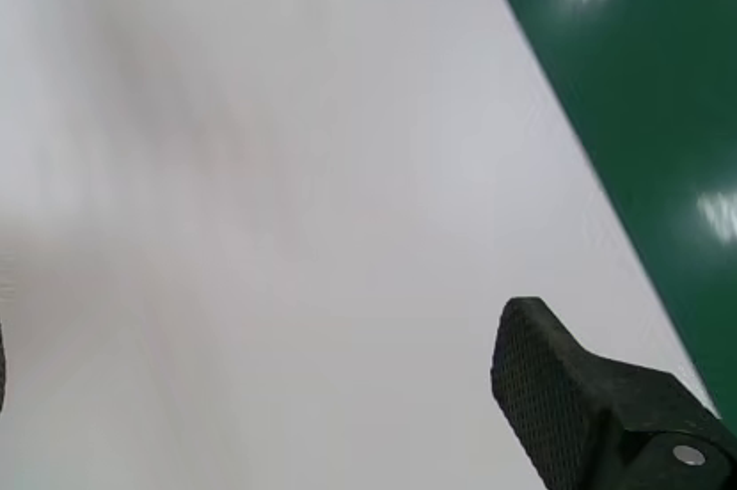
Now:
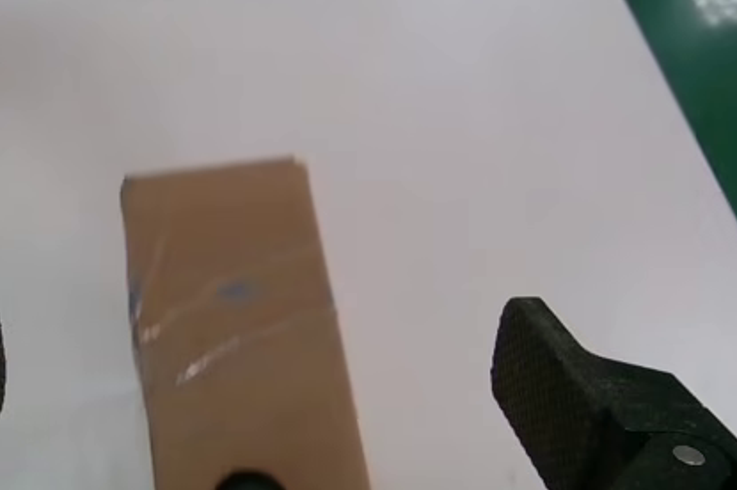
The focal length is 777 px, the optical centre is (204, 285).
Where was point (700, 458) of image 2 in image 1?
on the gripper
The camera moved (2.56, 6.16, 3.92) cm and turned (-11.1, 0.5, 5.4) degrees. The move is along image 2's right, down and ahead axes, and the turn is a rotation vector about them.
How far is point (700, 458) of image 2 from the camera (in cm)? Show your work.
Same point in image 1: it moves with the camera, so can't triangulate
Depth by eye ≈ 9.9 cm
